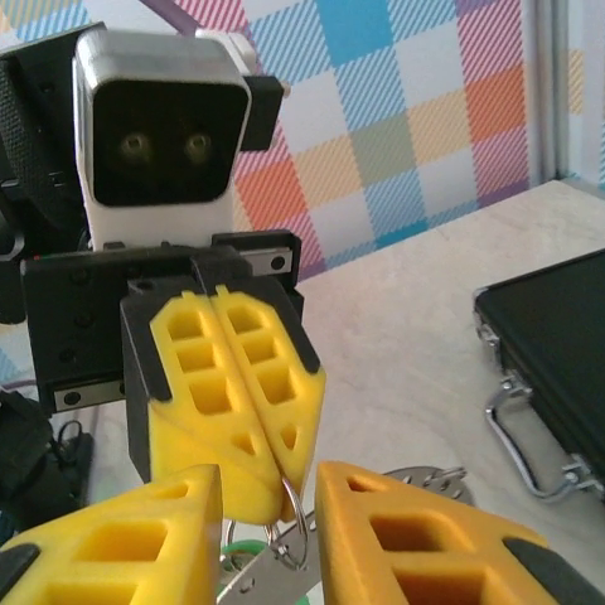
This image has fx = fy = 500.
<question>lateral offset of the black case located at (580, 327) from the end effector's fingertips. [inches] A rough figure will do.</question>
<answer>right: 10 in</answer>
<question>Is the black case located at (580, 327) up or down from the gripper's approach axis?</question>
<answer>down</answer>
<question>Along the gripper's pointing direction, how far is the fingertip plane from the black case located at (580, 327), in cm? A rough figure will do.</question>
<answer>~29 cm</answer>
